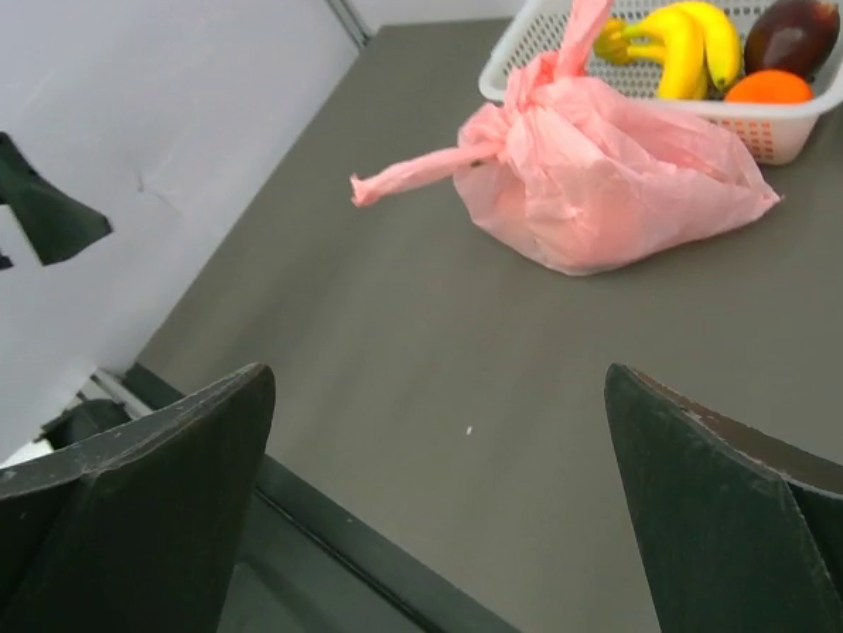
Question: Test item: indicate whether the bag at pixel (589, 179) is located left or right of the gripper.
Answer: right

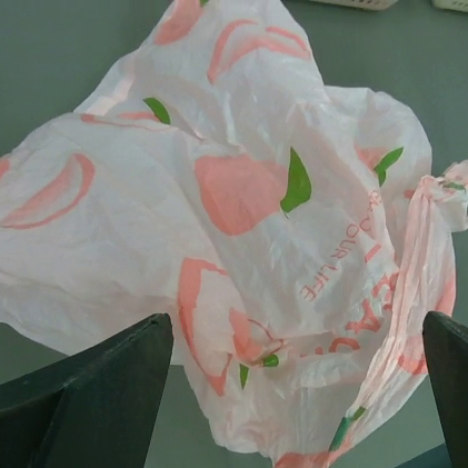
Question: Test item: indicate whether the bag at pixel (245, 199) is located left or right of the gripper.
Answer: left

